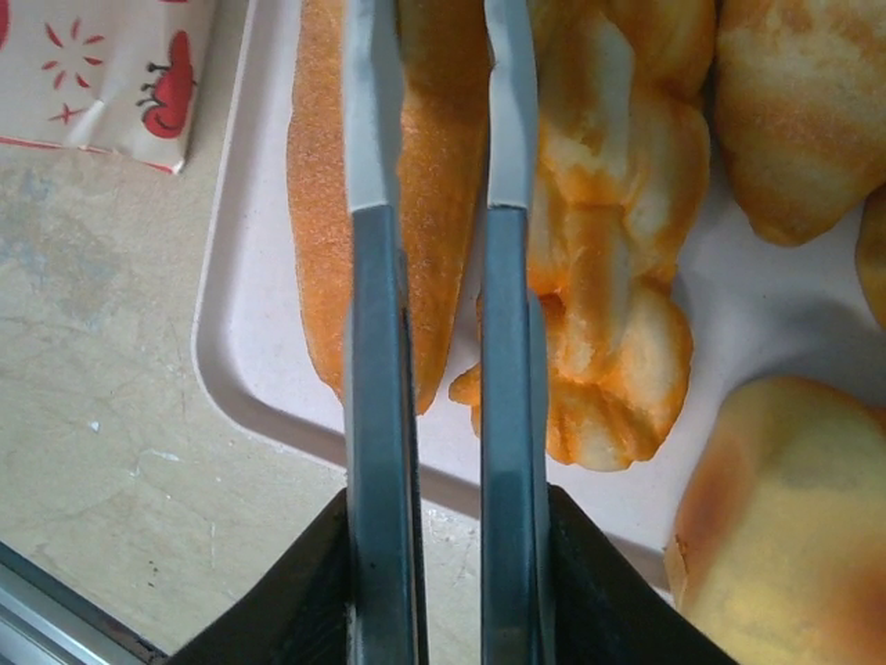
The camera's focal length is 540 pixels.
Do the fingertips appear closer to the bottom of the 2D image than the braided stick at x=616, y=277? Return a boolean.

true

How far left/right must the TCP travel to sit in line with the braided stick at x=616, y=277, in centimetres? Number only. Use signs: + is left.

-4.9

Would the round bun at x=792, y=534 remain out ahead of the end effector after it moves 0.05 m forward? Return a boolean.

false

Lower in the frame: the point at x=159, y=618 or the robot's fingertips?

the point at x=159, y=618

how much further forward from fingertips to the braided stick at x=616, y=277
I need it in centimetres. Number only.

8.1

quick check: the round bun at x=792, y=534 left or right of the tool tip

right

